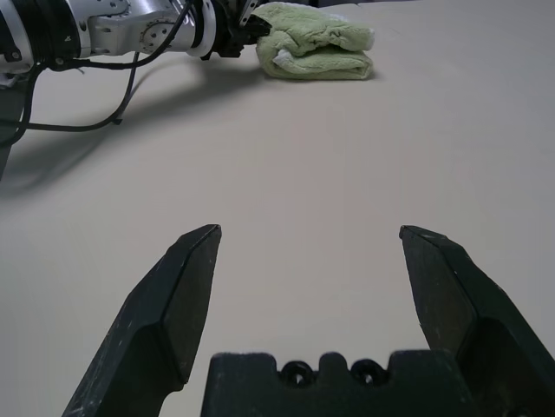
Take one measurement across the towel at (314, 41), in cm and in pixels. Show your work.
Physical size ≈ 14.9 cm
Edge pixels: (258, 41), (373, 41)
Size in the image = 373 - 258 = 115 px
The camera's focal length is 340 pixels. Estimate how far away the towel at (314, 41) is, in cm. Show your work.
Distance = focal length * physical size / size in the image = 340 * 14.9 / 115 = 44.1 cm
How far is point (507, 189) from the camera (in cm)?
32.8
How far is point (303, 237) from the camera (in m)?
0.26
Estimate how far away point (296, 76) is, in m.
0.45
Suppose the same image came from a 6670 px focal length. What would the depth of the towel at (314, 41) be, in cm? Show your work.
Distance = focal length * physical size / size in the image = 6670 * 14.9 / 115 = 864.2 cm
